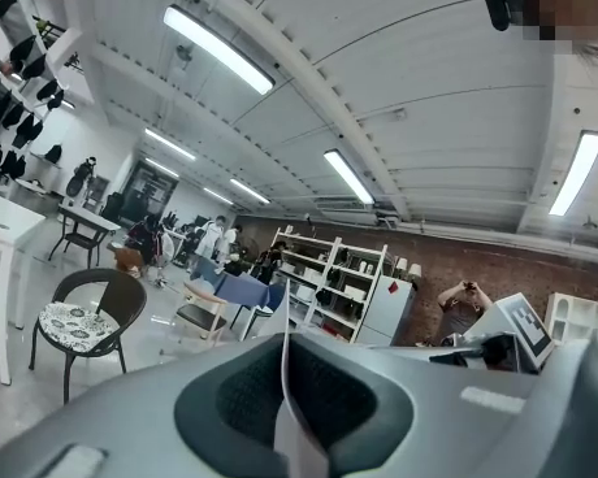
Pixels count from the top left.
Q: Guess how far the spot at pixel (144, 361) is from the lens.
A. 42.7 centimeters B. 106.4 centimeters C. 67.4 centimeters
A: B.
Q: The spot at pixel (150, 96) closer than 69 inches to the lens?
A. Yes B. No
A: B.
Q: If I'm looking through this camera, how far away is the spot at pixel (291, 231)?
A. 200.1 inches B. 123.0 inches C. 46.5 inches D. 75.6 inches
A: A.
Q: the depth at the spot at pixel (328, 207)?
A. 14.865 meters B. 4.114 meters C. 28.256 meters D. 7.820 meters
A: B.
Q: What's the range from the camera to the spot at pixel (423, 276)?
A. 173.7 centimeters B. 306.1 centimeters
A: B.
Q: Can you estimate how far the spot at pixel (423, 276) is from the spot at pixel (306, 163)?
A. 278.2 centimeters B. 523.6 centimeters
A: A.
